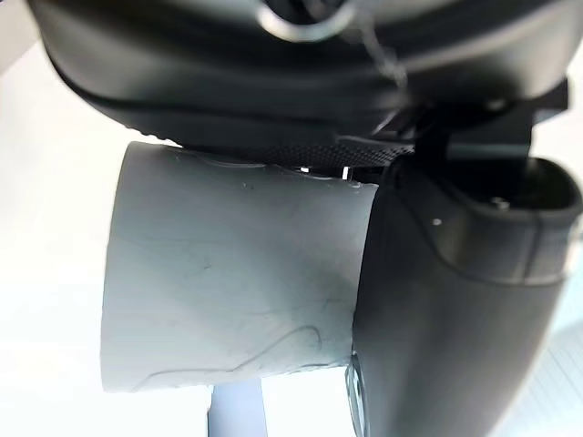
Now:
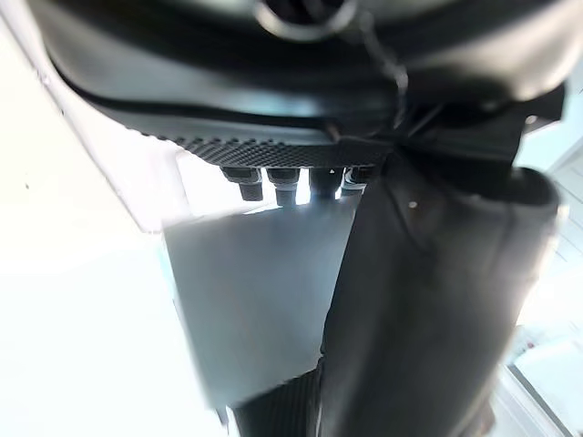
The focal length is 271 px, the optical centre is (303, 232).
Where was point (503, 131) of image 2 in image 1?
on the gripper
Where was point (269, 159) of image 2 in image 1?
on the gripper
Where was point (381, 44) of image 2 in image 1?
on the gripper
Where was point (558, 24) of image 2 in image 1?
on the gripper
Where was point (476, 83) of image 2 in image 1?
on the gripper
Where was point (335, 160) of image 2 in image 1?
on the gripper
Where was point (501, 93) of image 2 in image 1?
on the gripper
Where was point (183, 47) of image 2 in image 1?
on the gripper
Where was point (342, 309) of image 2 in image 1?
on the gripper
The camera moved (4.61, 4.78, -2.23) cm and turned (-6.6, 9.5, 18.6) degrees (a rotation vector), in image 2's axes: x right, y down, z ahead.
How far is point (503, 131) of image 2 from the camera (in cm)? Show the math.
In image 1: it moves with the camera, so can't triangulate
Depth ≈ 4.7 cm
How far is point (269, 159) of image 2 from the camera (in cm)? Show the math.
In image 1: it moves with the camera, so can't triangulate
Depth ≈ 7.6 cm
